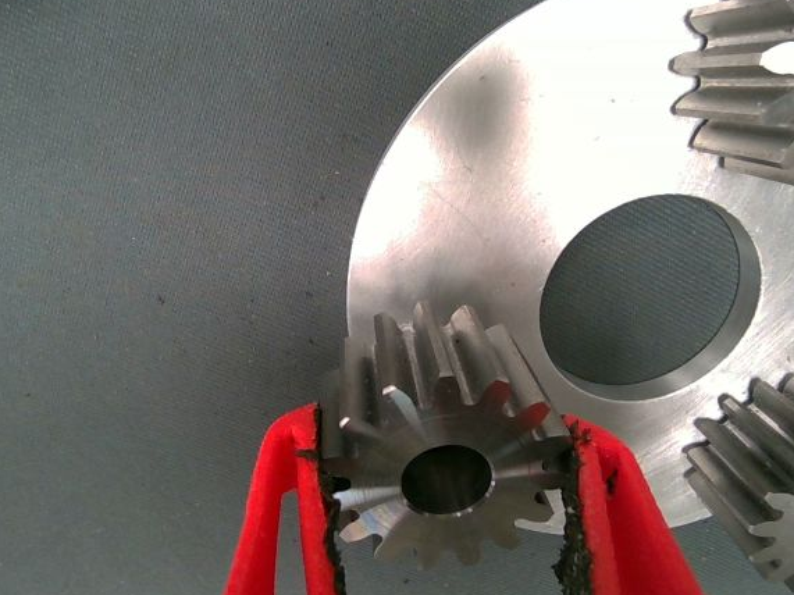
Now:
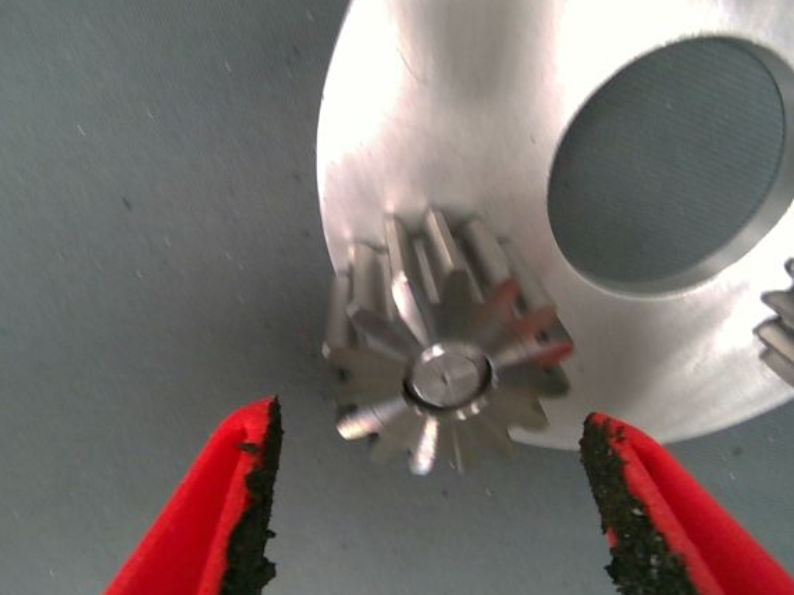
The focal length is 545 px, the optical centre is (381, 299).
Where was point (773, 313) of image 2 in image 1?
[703, 437]
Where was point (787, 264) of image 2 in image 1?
[720, 398]
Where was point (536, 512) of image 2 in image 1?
out of view
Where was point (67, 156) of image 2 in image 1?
[124, 243]
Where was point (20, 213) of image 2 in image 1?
[74, 284]
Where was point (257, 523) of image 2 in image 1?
on the gripper
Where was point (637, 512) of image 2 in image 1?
on the gripper
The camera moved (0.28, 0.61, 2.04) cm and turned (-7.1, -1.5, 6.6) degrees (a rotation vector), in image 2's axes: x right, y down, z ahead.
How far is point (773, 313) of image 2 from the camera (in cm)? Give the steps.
Same point in image 1: (703, 437)
Lens distortion: small
Without the rotation = (703, 437) rotated by (7.1, 1.5, -6.6) degrees = (726, 331)
Shift in x = 726 - 773 = -47 px
Pixels from centre = 726 - 381 = 345 px
Depth = (focal length * move right - pixels from centre * move ahead) / shift = (545 * 0.28 - 345 * 2.04) / (-47) = (152.6 - 703.8) / (-47) = -551.2 / (-47) = 11.7 cm
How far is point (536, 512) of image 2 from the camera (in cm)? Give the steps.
Same point in image 1: out of view, so can't triangulate
Depth by eye ~ 16.3 cm
